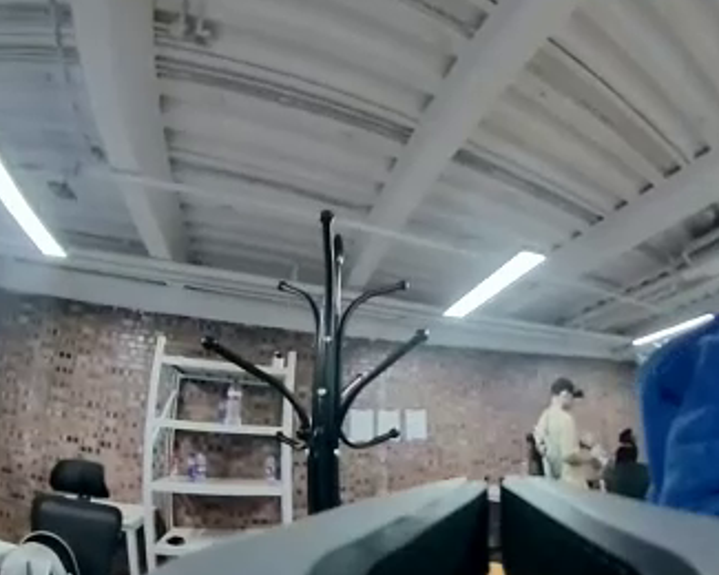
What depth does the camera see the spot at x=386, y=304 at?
9.7 ft
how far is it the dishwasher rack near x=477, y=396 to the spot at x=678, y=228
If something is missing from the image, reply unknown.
unknown
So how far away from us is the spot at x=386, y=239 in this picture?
7.3 ft
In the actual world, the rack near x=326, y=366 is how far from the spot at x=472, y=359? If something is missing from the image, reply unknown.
10.6 ft
